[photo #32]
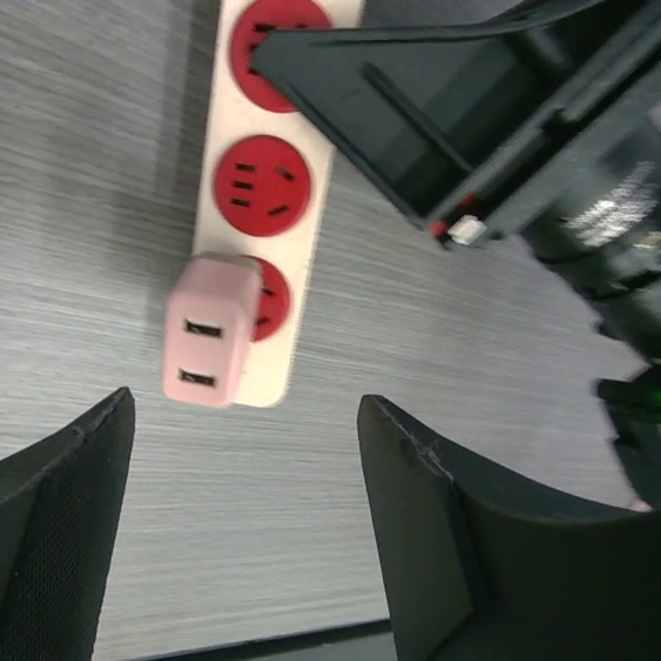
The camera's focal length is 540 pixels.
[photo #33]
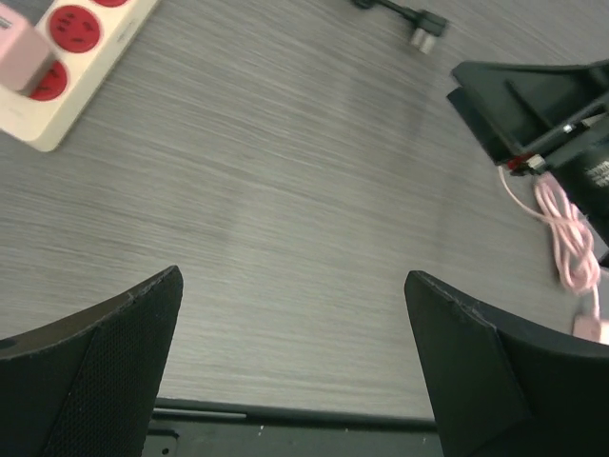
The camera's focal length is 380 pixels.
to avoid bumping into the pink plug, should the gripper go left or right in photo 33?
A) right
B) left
A)
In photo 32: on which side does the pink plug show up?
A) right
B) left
B)
